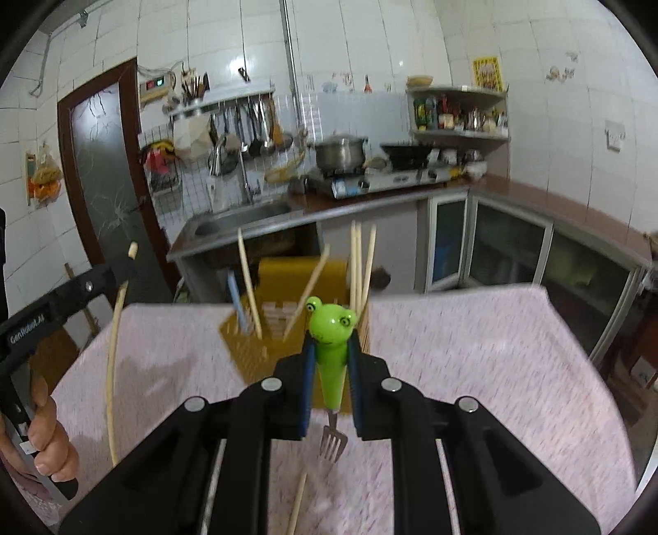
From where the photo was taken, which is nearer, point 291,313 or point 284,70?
point 291,313

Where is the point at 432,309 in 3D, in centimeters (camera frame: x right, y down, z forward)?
(17.9, 6.9, 41.7)

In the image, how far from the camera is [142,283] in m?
1.359

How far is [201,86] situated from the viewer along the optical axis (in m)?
0.951

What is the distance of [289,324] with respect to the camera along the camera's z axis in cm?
31.0

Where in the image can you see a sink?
[243, 220]

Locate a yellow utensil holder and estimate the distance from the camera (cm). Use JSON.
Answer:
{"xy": [288, 325], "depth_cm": 31.3}

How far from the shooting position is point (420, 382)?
294 mm

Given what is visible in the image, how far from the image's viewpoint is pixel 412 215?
1237 mm

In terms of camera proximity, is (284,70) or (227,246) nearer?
(227,246)

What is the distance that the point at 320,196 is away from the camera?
1.236 m

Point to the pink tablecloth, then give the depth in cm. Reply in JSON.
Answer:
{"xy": [473, 371], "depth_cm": 28.8}

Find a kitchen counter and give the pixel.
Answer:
(555, 206)

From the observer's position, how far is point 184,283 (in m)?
1.294

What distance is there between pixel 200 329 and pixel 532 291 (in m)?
0.672

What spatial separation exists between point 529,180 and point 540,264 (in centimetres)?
77.2

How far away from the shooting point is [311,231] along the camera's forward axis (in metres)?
1.060

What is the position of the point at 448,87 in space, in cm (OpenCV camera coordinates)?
(77.7, -119.1, 120.4)

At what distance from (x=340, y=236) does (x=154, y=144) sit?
104.6 cm

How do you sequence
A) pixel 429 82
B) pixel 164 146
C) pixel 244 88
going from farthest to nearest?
pixel 429 82 → pixel 244 88 → pixel 164 146

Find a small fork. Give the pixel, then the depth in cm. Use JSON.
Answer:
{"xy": [329, 350], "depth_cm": 10.6}

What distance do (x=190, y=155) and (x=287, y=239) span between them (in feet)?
2.257
